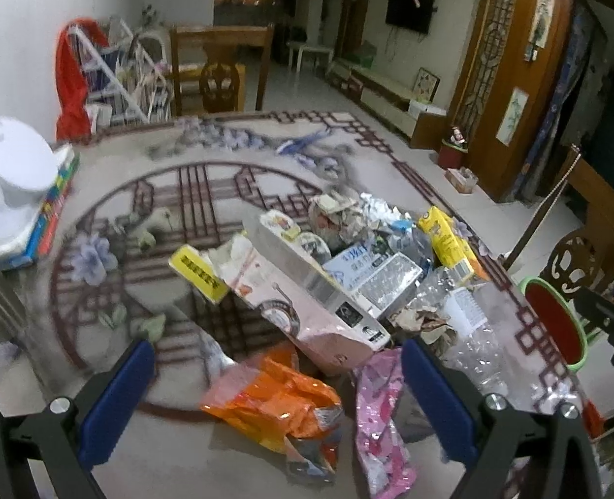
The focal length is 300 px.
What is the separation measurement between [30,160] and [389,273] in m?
0.53

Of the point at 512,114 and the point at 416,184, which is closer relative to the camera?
the point at 416,184

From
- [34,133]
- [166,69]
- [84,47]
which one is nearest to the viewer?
[34,133]

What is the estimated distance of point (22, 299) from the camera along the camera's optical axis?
0.835ft

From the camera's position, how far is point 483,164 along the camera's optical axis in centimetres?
220.7

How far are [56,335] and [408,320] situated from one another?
0.37 metres

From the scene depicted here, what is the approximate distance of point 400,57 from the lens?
2810 millimetres

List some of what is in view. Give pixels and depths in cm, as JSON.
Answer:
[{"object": "orange wrapper", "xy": [281, 408], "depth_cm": 20.4}]

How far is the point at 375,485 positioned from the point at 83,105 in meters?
1.18

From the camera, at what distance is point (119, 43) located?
42.30 inches

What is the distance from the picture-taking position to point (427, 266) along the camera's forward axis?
1.130 feet

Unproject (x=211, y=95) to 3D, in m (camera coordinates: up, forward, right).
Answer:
(0.631, 1.080, -0.374)

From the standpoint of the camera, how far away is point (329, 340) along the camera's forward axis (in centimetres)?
23.6

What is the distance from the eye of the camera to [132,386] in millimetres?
83

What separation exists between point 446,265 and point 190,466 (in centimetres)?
37.3

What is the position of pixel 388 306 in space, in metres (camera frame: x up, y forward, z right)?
(-0.055, 0.285, 0.080)

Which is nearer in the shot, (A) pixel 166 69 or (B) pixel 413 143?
(A) pixel 166 69

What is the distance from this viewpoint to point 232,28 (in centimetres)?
92.3
